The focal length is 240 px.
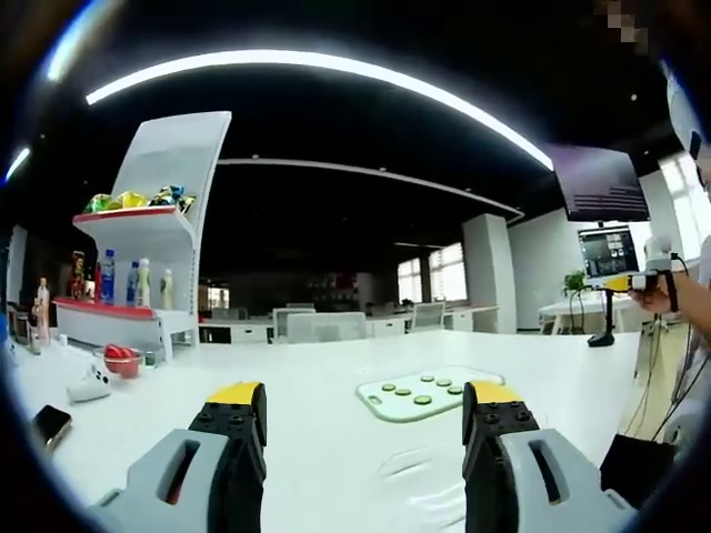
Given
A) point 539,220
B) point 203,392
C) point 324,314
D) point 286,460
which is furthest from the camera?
point 539,220

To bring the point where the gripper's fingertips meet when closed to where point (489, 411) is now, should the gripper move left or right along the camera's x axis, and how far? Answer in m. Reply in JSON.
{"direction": "right", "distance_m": 0.053}

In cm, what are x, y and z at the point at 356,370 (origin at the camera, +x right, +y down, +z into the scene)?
(-1.9, 27.7, 61.1)

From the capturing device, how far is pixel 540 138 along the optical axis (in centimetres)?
200.8

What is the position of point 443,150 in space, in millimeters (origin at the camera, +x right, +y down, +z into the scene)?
(1090, -1616, 2737)

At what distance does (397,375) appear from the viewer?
534 mm

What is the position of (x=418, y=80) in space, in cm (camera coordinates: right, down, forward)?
(43.2, -148.2, 134.9)

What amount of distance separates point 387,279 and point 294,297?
6.457 feet

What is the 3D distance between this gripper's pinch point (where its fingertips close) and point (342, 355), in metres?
0.74

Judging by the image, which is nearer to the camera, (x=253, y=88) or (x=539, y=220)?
(x=253, y=88)

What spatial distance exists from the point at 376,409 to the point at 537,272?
5233mm

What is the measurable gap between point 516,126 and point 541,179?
1749 mm

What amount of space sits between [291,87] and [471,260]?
4.47m

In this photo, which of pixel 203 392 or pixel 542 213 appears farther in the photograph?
pixel 542 213

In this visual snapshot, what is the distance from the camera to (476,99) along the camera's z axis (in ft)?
5.66

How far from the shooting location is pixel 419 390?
41.0 cm

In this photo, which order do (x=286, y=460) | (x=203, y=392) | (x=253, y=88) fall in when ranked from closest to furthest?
1. (x=286, y=460)
2. (x=203, y=392)
3. (x=253, y=88)

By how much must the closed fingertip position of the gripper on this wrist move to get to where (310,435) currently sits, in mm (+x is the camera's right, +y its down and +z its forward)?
(-70, 177, 135)

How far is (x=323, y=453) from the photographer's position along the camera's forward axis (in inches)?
8.52

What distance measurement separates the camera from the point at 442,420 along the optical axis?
285 millimetres

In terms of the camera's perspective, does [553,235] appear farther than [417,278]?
No

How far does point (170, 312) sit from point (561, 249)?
552.7 cm

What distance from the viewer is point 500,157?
2.73m

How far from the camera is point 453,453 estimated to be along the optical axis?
19.3cm

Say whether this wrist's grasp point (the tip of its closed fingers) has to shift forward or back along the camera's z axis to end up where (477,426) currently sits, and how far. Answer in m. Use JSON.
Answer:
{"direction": "back", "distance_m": 0.060}

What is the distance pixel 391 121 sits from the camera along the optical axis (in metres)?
2.28

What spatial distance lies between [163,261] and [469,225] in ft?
16.81
